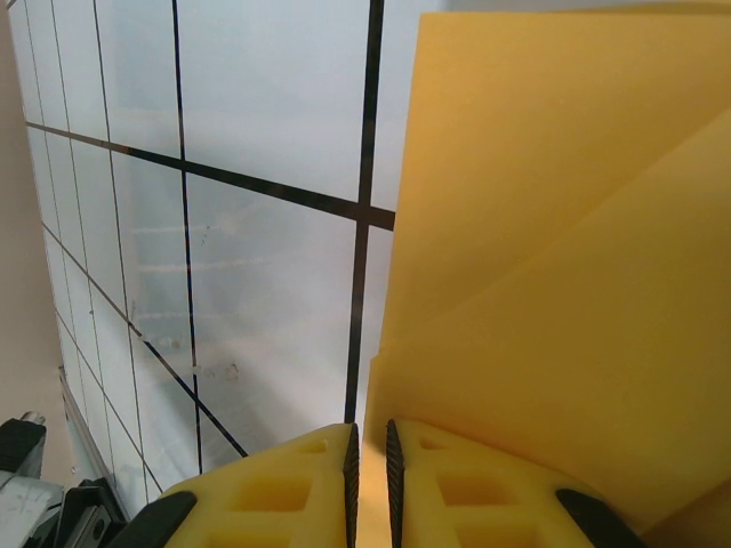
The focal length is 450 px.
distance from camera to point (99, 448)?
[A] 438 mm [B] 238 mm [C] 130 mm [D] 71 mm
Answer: A
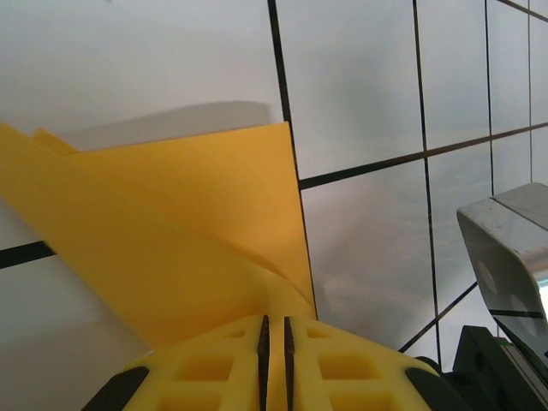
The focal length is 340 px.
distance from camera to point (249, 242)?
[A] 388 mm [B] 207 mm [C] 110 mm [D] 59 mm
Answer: C
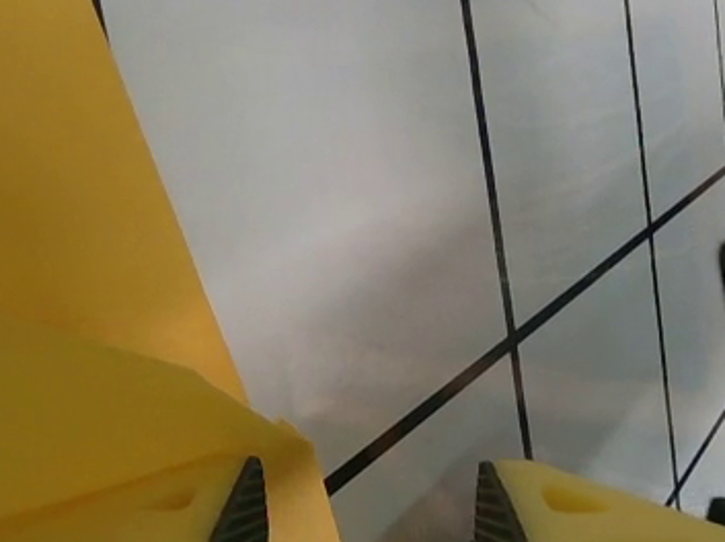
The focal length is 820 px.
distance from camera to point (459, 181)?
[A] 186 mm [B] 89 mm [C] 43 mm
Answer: A
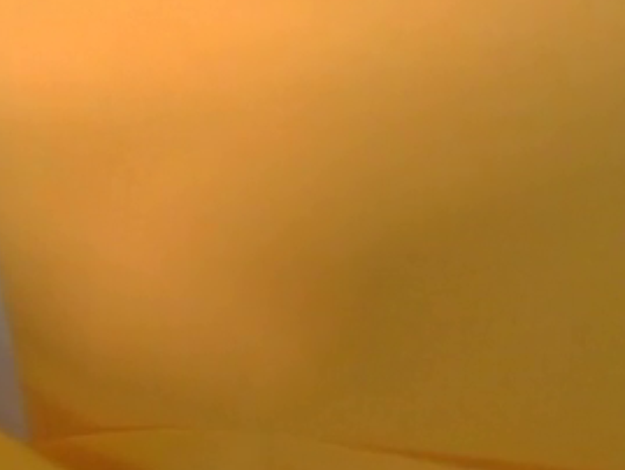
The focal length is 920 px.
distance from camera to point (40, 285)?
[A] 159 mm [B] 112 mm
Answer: B
